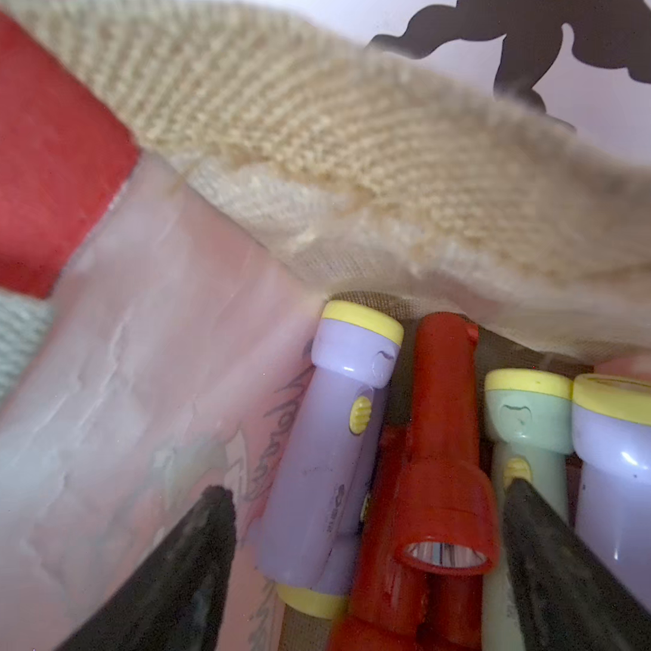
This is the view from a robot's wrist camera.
distance, fingertips to the red flashlight at 448,510	73 mm
